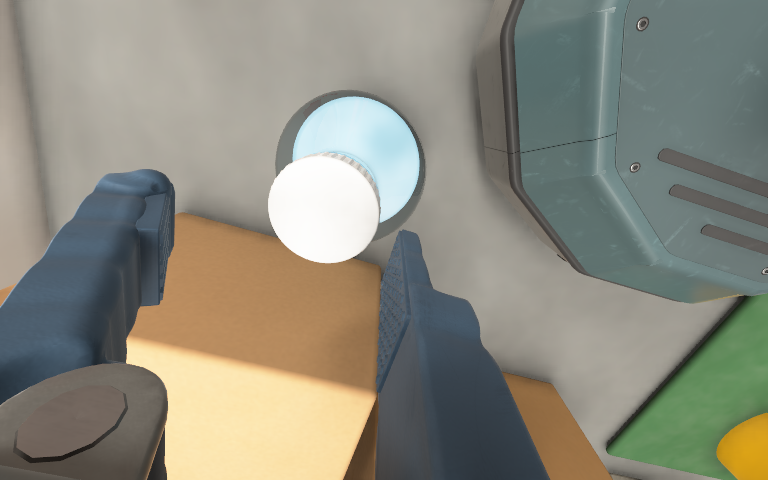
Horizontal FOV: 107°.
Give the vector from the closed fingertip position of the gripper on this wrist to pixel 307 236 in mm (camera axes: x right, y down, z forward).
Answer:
(-37, -10, -14)

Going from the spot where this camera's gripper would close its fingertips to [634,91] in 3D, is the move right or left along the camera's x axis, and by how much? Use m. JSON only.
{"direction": "right", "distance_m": 0.186}

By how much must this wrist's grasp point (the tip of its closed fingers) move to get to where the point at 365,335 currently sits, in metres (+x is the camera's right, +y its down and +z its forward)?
(-0.023, 0.100, 0.177)

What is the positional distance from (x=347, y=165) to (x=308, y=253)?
0.04 m

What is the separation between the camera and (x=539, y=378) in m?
0.59

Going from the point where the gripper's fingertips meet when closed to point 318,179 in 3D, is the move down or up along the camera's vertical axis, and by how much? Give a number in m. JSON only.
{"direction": "up", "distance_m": 0.034}

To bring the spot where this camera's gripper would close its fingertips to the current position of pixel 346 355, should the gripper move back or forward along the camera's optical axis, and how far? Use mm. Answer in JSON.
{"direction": "forward", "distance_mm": 143}

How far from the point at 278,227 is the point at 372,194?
46 millimetres

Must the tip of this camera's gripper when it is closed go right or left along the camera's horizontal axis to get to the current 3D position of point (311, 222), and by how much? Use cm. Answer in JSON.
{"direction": "left", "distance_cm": 3.5}

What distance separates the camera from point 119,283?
0.203 feet

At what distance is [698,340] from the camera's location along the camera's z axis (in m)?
0.55

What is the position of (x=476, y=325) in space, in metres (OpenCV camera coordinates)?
(0.026, 0.024, 0.079)

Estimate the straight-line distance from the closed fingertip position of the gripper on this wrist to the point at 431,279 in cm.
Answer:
37.5

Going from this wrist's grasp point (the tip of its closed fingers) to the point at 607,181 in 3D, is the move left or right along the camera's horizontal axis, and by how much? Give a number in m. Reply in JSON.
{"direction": "right", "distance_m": 0.187}

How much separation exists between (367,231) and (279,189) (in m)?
0.04

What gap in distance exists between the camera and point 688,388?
56.9 cm

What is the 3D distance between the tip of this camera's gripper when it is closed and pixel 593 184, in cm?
21.5

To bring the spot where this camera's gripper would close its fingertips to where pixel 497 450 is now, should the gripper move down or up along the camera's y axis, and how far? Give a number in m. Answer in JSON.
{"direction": "down", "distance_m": 0.026}

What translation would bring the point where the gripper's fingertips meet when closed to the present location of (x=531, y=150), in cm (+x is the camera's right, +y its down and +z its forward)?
(13.8, -9.3, 12.6)

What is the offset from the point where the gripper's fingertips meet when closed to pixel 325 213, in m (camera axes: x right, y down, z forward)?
(-0.028, -0.020, -0.018)
